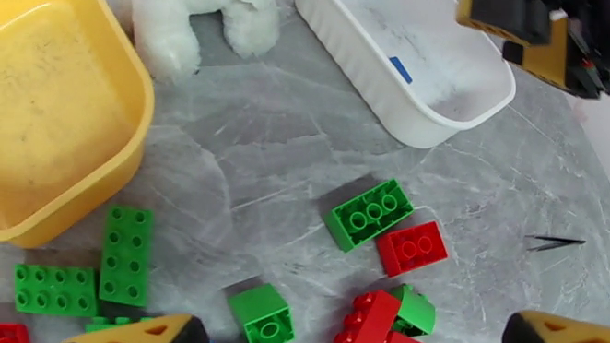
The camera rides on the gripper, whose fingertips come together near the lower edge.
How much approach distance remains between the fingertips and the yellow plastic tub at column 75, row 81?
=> around 184 millimeters
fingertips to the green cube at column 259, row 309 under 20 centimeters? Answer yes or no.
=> yes
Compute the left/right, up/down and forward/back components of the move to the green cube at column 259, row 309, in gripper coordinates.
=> left 62 millimeters, then down 102 millimeters, then forward 88 millimeters
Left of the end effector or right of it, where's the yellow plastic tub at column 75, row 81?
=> left
